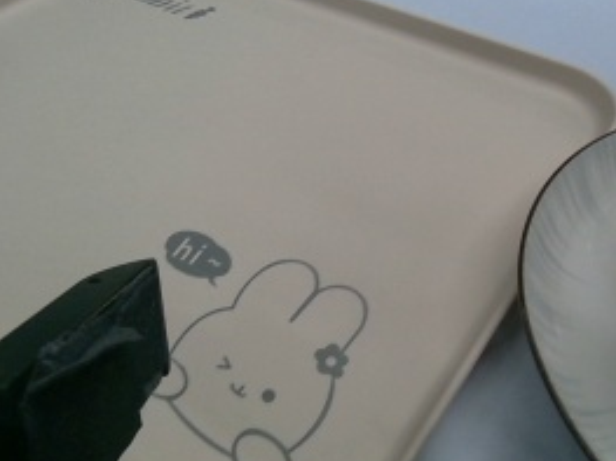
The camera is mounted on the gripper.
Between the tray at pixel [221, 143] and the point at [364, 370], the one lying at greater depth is the tray at pixel [221, 143].
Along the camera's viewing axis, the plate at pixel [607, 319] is 16.3 cm out.
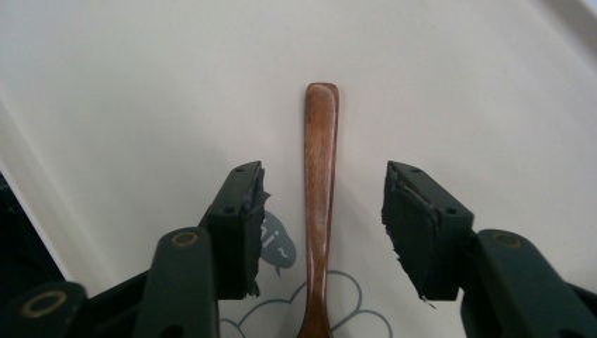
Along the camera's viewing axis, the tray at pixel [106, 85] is 16.2 cm out.
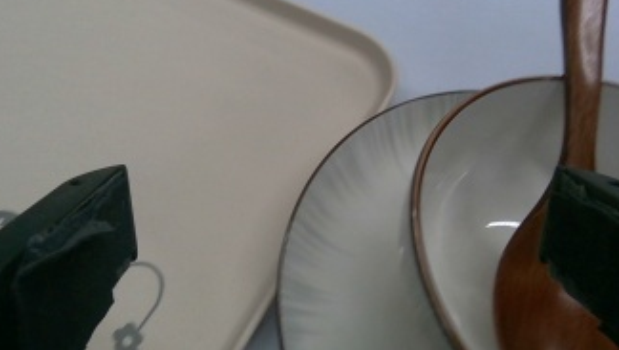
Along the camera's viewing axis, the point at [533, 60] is 24.3 cm out.
